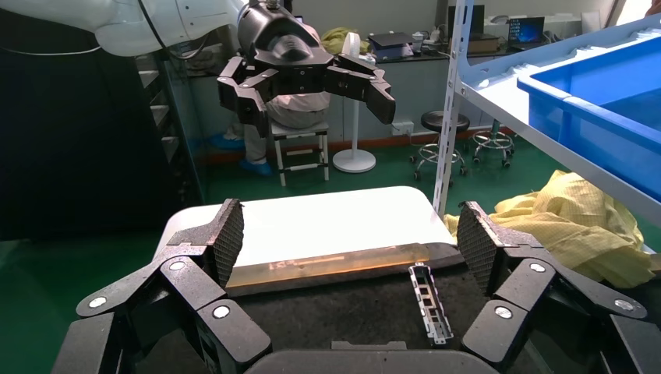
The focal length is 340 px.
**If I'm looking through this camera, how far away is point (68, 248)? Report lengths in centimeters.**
about 198.1 centimeters

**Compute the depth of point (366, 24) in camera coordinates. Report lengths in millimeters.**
about 2696 millimeters

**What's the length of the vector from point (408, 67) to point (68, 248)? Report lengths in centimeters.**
about 253.0 centimeters

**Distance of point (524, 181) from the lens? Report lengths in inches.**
about 94.8 inches

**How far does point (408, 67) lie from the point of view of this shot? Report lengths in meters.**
about 2.524 meters

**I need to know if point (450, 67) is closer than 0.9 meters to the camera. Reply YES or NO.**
YES

